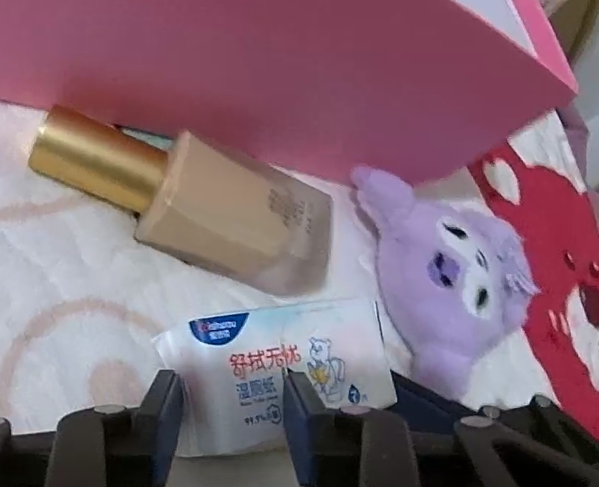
The camera sees pixel (222, 5) at a depth of 15 cm.
A string stretched from pixel (222, 5) to pixel (346, 196) would measure 13 cm.
The distance between the lens and pixel (323, 65) is 18 cm.
Going straight from pixel (323, 65) to pixel (277, 13) covers 3 cm.
Relative to pixel (120, 258), pixel (346, 196) is further back by 8 cm.
Pixel (249, 161) has a depth from the camera of 20 cm.
Along the camera's viewing axis, pixel (277, 13) is 16 cm out.
The distance between the camera and pixel (61, 371) comes out to 15 cm.
